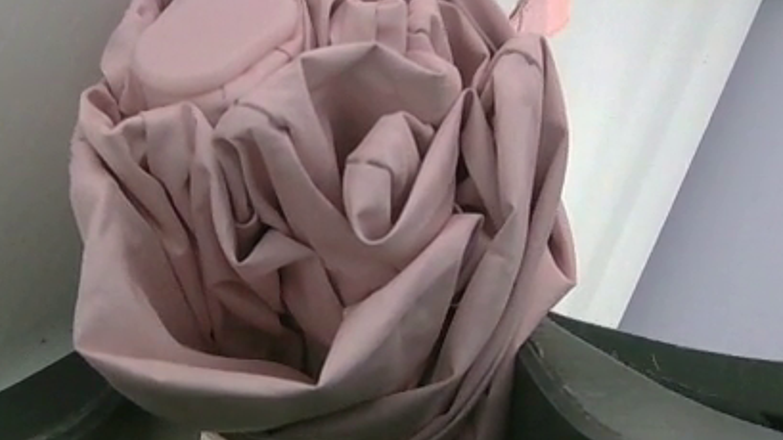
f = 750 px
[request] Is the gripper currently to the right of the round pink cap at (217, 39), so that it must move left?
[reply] Yes.
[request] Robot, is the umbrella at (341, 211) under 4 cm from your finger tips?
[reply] No.
